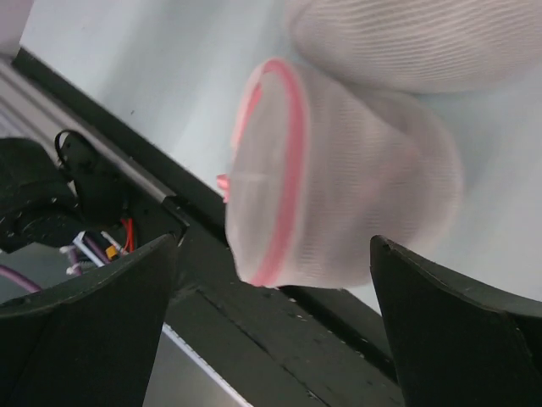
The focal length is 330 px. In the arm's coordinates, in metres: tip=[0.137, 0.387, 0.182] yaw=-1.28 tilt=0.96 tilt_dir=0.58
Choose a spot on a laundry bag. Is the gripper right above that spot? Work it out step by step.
Laundry bag: pixel (337, 167)
Spot straight below the gripper: (297, 237)
Offset right in the picture ≈ 0.019 m
Offset up in the picture ≈ 0.039 m
Picture right, in the arm's axes = (cos(yaw), sin(yaw)) = (cos(-1.28), sin(-1.28)) = (0.287, -0.958)
Picture up, in the arm's axes = (-sin(yaw), cos(yaw)) = (0.958, 0.287)
Move = offset right × picture right + offset up × picture up = 0.019 × (0.287, -0.958) + 0.039 × (0.958, 0.287) = (0.043, -0.007) m
New position = tip + move = (0.137, 0.387) + (0.043, -0.007) = (0.180, 0.380) m
Length of the move = √(0.043² + (-0.007)²) = 0.044 m
Lined up (within 0.02 m)? 0.044 ≥ 0.02, so no
